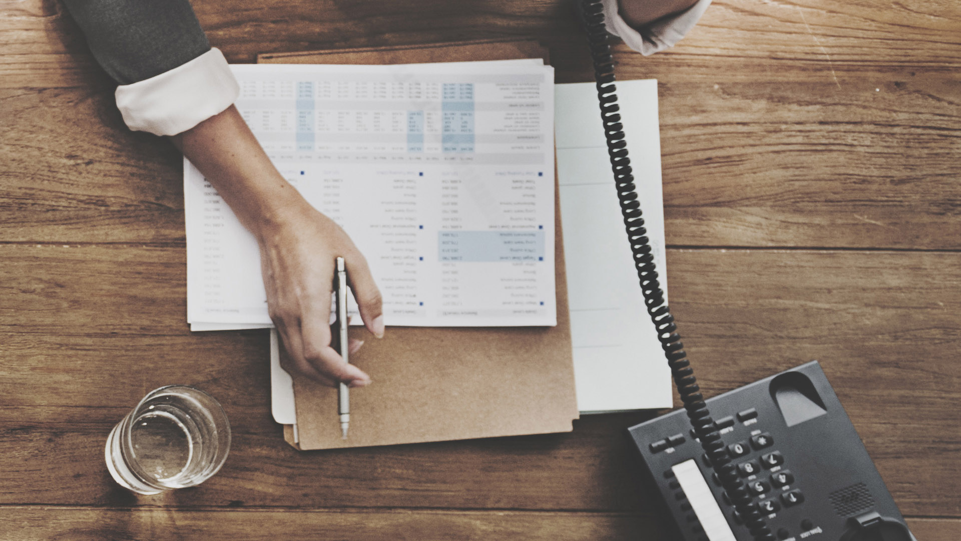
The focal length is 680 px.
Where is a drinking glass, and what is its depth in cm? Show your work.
Location: (168, 441)
Edge pixels: (109, 470), (225, 414)
Span in the image = sqrt((225 - 109)^2 + (470 - 414)^2) = 129 px
Actual span: about 10.0 cm
Distance from the camera = focal length * actual span / span in the image = 680 * 10.0 / 129 = 52.7 cm
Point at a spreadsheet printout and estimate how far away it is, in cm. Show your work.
Location: (398, 188)
Edge pixels: (184, 194), (553, 188)
Span in the image = sqrt((553 - 184)^2 + (194 - 188)^2) = 369 px
Actual span: about 29.3 cm
Distance from the camera = focal length * actual span / span in the image = 680 * 29.3 / 369 = 54.0 cm
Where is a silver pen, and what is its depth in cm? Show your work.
Location: (341, 342)
Edge pixels: (339, 257), (345, 438)
Span in the image = sqrt((345 - 339)^2 + (438 - 257)^2) = 181 px
Actual span: about 13.9 cm
Distance from the camera = focal length * actual span / span in the image = 680 * 13.9 / 181 = 52.2 cm
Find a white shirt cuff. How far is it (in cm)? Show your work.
Location: (179, 95)
Edge pixels: (123, 115), (233, 77)
Span in the image = sqrt((233 - 123)^2 + (115 - 77)^2) = 116 px
Actual span: about 8.7 cm
Distance from the camera = focal length * actual span / span in the image = 680 * 8.7 / 116 = 51.0 cm
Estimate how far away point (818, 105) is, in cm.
54.7
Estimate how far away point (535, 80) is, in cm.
53.9
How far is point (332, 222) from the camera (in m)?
0.531
